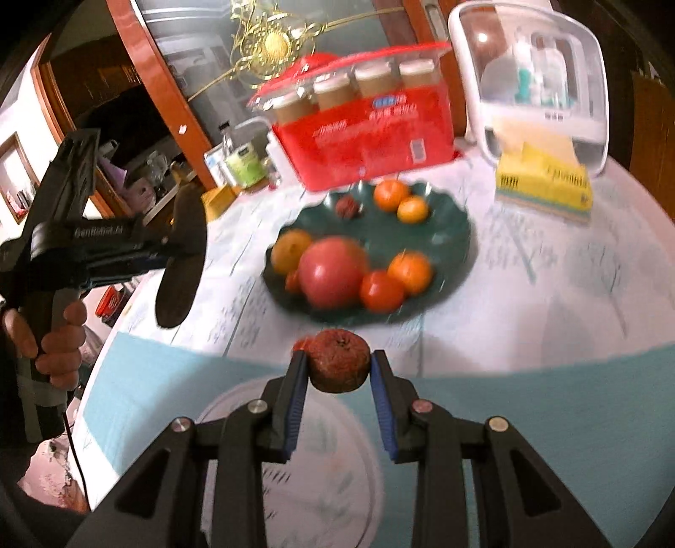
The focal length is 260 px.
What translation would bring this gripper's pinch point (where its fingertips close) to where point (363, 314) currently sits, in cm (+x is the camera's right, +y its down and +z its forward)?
(1.9, -1.7, 7.9)

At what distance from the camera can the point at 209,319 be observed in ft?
1.036

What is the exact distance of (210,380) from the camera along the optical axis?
0.247 m

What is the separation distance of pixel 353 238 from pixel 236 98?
21.40 inches

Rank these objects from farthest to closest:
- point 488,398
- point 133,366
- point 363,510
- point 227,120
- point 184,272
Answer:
point 227,120 → point 133,366 → point 184,272 → point 488,398 → point 363,510

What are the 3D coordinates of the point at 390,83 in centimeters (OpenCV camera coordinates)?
(7.4, -29.7, 27.8)

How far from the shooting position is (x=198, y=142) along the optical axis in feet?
1.890

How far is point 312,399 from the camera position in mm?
200

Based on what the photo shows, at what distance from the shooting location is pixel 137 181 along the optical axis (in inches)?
42.18

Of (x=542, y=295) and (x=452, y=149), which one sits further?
(x=452, y=149)

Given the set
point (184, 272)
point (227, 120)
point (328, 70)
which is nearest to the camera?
point (184, 272)

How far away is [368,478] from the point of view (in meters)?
0.143

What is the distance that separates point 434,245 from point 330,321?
0.136m

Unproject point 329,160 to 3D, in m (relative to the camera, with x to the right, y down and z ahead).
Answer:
(-0.015, -0.210, 0.382)

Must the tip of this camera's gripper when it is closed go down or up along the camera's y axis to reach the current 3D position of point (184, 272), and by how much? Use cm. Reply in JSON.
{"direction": "up", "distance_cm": 5.0}

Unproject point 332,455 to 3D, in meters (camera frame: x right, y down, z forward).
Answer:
(-0.005, 0.122, 0.163)

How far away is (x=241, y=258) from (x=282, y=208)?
5.08 inches

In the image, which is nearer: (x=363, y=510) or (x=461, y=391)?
(x=363, y=510)

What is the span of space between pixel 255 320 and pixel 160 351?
18.2 centimetres

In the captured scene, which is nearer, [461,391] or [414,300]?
[461,391]

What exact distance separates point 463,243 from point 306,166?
0.292m

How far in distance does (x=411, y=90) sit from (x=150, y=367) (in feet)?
1.813

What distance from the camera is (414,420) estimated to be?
2.75 inches

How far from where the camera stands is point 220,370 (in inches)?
9.90

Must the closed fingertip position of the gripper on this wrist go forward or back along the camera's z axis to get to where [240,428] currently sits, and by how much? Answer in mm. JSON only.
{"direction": "back", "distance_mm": 67}

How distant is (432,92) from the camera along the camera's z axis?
27.4 cm

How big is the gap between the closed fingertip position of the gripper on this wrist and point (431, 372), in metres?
0.091
